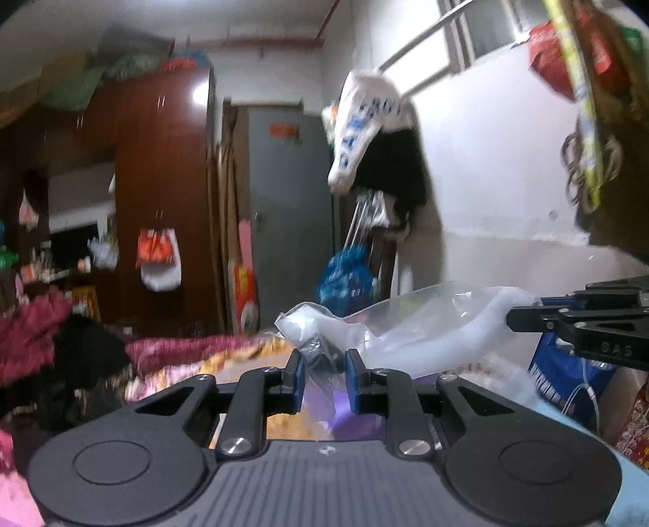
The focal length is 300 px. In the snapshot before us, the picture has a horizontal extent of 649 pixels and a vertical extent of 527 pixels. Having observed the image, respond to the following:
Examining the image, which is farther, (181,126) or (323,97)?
(323,97)

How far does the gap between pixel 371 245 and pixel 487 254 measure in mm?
905

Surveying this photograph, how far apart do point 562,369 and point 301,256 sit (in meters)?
2.322

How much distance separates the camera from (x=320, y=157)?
252.7cm

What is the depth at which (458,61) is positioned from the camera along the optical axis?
2.979 ft

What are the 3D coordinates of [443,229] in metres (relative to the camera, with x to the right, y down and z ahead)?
(0.512, -0.256, 1.220)

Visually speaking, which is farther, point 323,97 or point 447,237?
point 323,97

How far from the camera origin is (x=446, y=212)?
46.58 inches

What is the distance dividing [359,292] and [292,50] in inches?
103.50

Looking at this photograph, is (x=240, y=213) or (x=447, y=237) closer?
(x=447, y=237)

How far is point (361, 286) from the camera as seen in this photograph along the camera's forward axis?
158.9 cm

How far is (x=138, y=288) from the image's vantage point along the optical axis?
2032mm

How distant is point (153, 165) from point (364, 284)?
5.812 ft

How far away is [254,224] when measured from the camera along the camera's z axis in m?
2.485

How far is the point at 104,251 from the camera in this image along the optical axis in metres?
1.985

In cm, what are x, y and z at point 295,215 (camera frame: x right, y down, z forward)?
(-25.5, -64.0, 257.6)

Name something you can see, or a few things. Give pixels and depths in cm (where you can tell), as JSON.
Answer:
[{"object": "grey door", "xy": [292, 211], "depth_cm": 256.2}, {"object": "clear plastic bag", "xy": [421, 324]}]

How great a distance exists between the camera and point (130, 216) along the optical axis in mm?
1916
